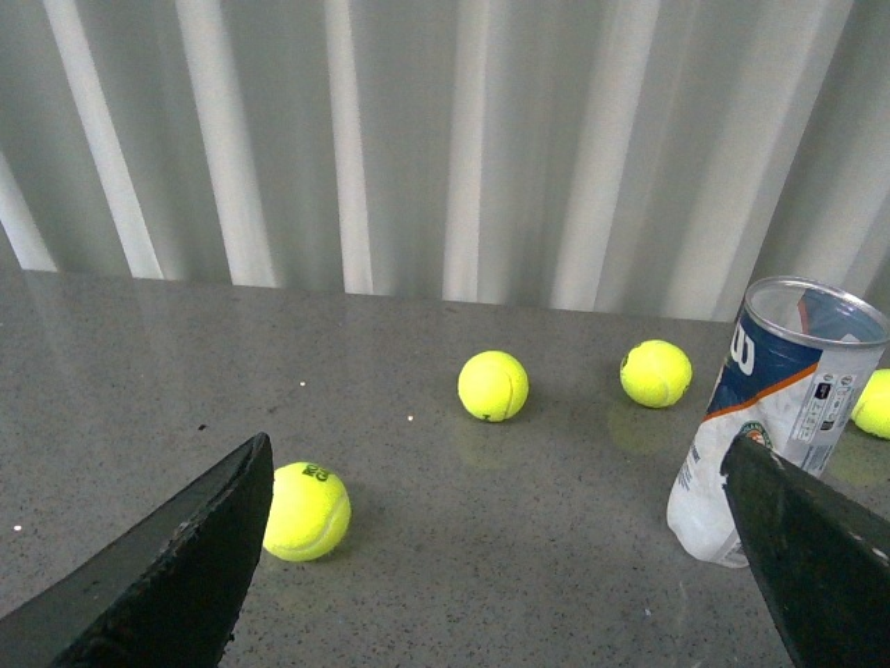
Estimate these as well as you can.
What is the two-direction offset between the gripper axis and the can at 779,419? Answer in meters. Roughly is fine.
0.19 to the right, 0.13 down
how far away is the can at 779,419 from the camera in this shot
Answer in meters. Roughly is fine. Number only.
0.32
